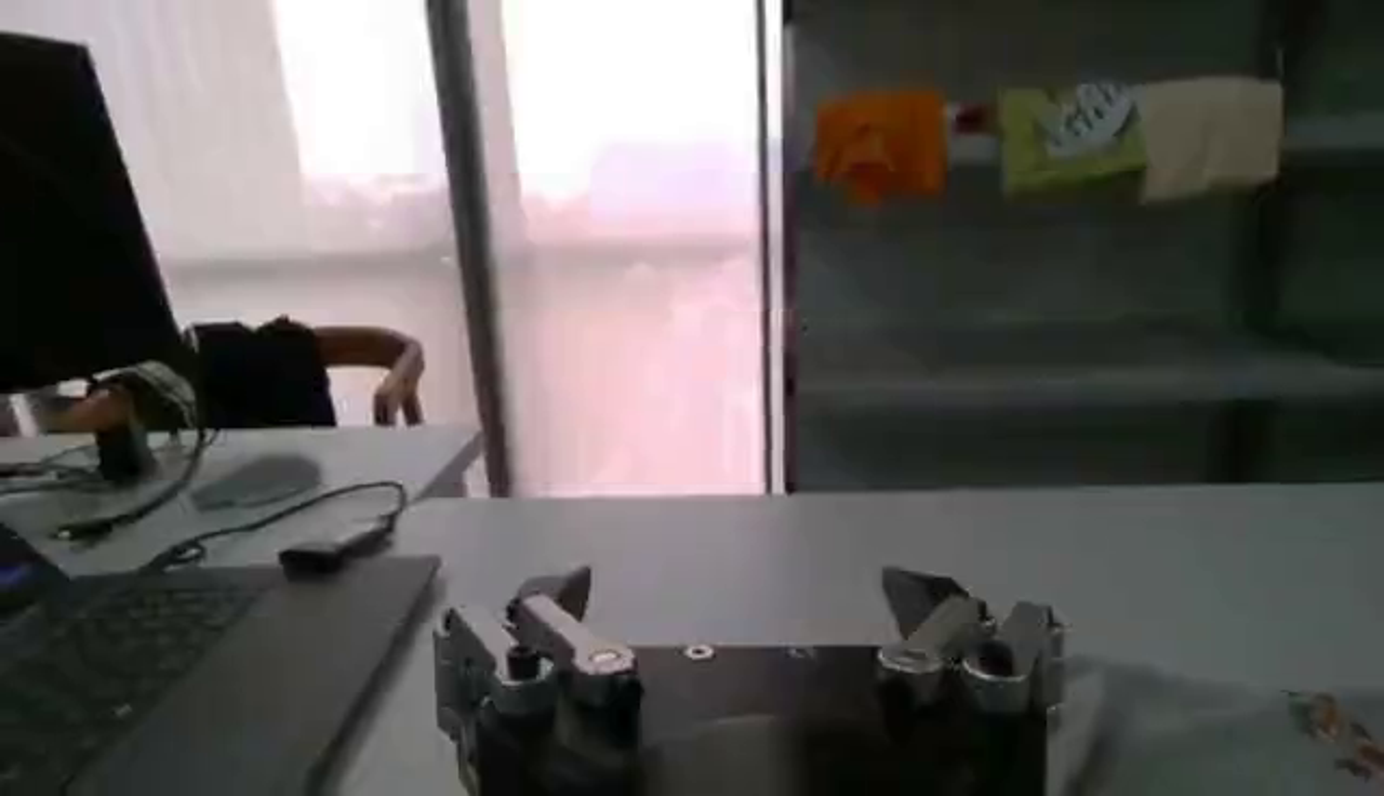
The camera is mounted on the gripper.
how wide is the cloth at pixel <1207, 117>, more than 400 millimeters? Yes or no?
no
What's the z-distance of the cloth at pixel <1207, 117> from the camera?
approximately 987 millimeters
